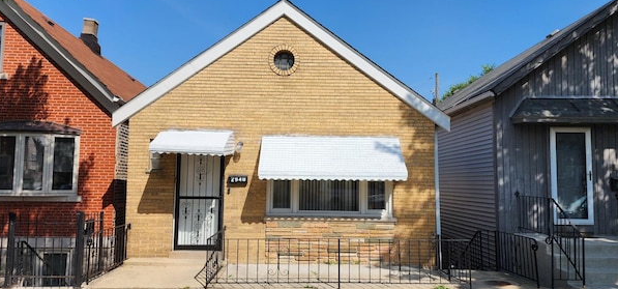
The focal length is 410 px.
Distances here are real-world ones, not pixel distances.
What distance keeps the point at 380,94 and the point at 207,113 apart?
409cm

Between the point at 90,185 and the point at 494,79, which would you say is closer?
the point at 90,185

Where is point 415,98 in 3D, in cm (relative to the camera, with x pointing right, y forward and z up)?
(248, 962, 106)

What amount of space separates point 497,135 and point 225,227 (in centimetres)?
693

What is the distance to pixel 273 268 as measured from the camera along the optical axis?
890cm

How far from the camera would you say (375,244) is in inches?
367

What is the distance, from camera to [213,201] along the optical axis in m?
9.81

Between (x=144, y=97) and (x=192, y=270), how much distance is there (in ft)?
13.3

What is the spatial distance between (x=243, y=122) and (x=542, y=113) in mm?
6989

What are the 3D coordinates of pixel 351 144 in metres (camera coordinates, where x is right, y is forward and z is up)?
(0.97, 9.42, 0.00)

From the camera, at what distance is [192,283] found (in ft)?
24.9

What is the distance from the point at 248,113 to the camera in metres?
9.68

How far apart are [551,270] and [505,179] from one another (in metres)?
2.71

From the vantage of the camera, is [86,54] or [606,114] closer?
[606,114]

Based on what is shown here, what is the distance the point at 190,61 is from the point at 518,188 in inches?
331

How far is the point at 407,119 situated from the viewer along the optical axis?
31.9 feet

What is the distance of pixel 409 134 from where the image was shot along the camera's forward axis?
969 centimetres

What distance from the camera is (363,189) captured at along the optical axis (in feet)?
31.5

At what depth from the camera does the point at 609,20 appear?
1063 cm

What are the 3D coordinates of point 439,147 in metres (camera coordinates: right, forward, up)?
(4.52, 14.35, -0.11)

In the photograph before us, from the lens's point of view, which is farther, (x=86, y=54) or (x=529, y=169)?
(x=86, y=54)
